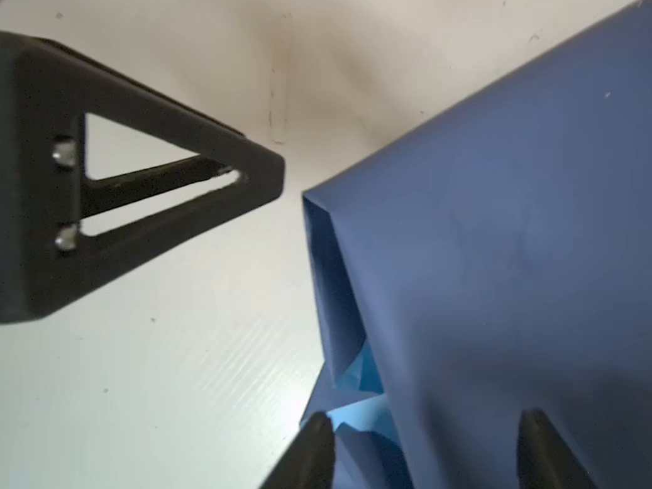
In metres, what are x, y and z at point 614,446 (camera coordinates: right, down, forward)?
(0.073, 0.049, 0.099)

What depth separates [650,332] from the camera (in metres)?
0.10

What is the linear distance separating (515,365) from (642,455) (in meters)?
0.04

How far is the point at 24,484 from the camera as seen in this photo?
30.5cm

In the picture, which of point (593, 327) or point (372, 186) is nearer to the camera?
point (593, 327)

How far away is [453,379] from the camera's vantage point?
0.395 feet

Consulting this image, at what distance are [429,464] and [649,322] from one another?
7.1 cm

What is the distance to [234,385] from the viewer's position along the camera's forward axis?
0.820ft

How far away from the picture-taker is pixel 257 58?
29.2 cm

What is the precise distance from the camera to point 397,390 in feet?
0.43

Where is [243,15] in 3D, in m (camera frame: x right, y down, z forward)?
(-0.056, -0.153, 0.307)

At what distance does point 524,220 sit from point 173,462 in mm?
224

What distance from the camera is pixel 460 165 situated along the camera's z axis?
0.13 metres

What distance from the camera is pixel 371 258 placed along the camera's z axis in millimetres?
142

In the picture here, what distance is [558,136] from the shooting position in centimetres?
11.9

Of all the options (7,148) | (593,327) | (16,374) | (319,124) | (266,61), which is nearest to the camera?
(593,327)

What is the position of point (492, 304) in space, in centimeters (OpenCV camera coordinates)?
(5.0, 1.7, 11.9)

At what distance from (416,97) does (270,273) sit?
12.5 cm

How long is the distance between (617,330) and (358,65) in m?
0.20

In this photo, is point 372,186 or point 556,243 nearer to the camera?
point 556,243

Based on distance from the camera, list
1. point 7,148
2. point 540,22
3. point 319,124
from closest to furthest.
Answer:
point 7,148, point 540,22, point 319,124

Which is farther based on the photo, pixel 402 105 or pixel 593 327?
pixel 402 105
